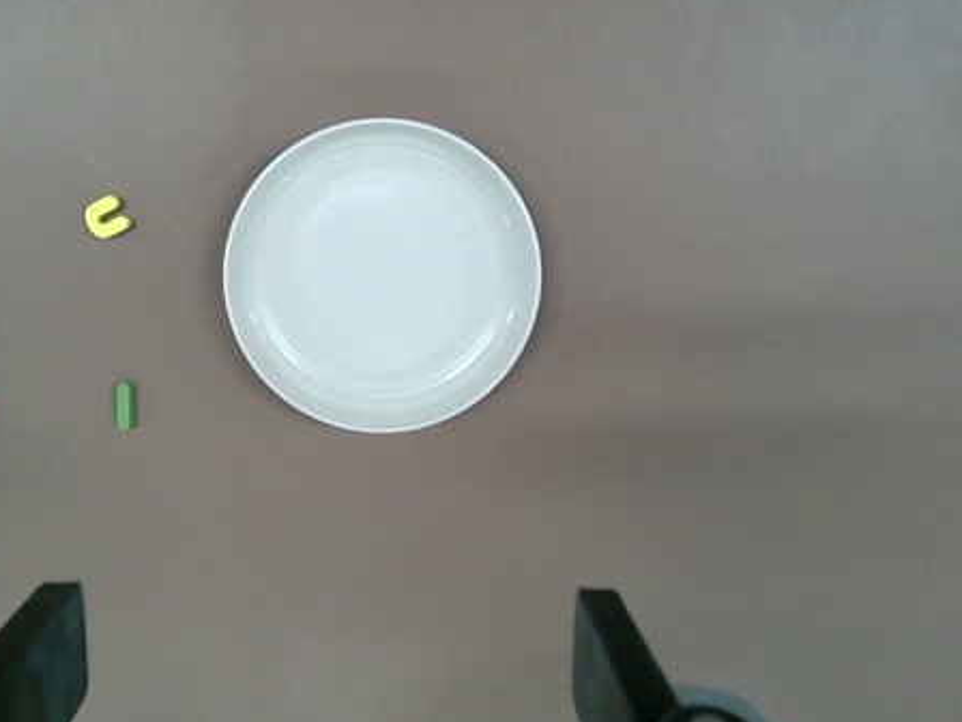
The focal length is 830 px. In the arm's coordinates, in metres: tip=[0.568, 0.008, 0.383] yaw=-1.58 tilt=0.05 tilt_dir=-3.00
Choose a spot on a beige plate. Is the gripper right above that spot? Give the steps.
Beige plate: pixel (385, 273)
Going straight down, the gripper lands at: (365, 299)
Gap right in the image ≈ 0.013 m
Gap up in the image ≈ 0.016 m
Image right, in the arm's axes = (cos(yaw), sin(yaw)) = (cos(-1.58), sin(-1.58)) = (-0.009, -1.000)
Image up, in the arm's axes = (-sin(yaw), cos(yaw)) = (1.000, -0.009)
Move = gap right · image right + gap up · image up = 0.013 · (-0.009, -1.000) + 0.016 · (1.000, -0.009) = (0.016, -0.013) m
Goal = tip + move = (0.568, 0.008) + (0.016, -0.013) = (0.584, -0.005) m
Length of the move = √(0.016² + (-0.013)²) = 0.021 m
Lined up (within 0.02 m)? 0.021 ≥ 0.02, so no
